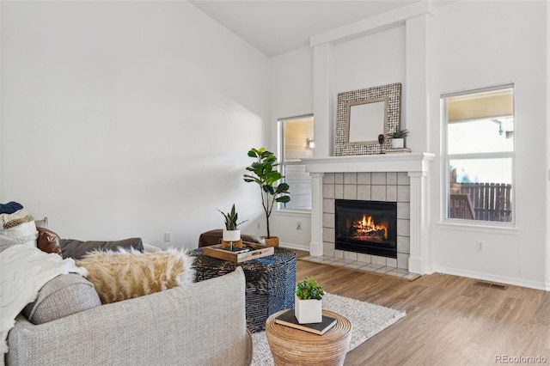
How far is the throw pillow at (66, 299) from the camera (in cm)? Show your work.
Edge pixels: (20, 313), (95, 290)
Actual size ≈ 24.8 cm
Size in pixels = √((95 - 20)² + (313 - 290)²) = 78 px
Focal length ≈ 360 px
Depth = focal length × actual size / size in pixels = 360 × 24.8 / 78 = 114.5 cm
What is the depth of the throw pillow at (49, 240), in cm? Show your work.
Edge pixels: (48, 228), (48, 253)
Actual size ≈ 18.3 cm
Size in pixels = 253 - 228 = 25 px
Depth = focal length × actual size / size in pixels = 360 × 18.3 / 25 = 263.5 cm
